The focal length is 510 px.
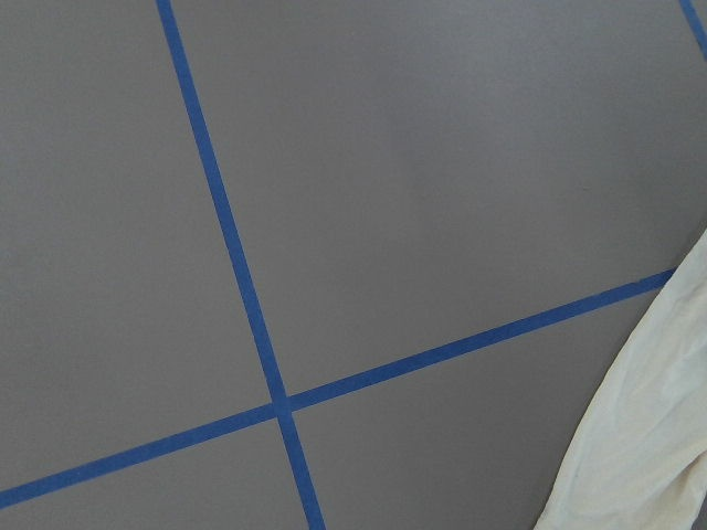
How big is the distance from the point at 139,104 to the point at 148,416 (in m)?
0.217

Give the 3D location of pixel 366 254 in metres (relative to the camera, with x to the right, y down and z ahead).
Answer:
(0.008, -0.010, 0.361)

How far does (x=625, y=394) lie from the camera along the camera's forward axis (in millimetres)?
352

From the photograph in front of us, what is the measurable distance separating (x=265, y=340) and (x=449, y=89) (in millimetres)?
228

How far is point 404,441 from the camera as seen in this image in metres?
0.341

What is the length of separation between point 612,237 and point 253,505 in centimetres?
31.1

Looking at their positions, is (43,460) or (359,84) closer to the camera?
(43,460)

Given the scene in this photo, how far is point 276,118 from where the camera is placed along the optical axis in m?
0.373

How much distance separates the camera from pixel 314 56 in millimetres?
383

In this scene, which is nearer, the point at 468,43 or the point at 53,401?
the point at 53,401

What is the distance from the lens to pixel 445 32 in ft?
1.294

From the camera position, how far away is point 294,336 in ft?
1.141

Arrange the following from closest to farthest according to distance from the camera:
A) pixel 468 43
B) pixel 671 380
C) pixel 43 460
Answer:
pixel 43 460, pixel 671 380, pixel 468 43

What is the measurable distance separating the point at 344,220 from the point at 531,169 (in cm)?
14.5

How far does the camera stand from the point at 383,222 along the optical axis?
36.6 centimetres

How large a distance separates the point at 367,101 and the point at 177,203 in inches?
6.14

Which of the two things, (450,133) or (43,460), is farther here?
(450,133)

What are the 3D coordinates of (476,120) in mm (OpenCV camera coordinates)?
(91, -110, 384)

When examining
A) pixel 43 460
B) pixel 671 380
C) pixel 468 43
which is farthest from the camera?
pixel 468 43

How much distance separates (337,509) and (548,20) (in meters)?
0.393

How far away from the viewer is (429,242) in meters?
0.365

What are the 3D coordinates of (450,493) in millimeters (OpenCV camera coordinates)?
(63, 148, 338)

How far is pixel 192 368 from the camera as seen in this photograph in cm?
33.9
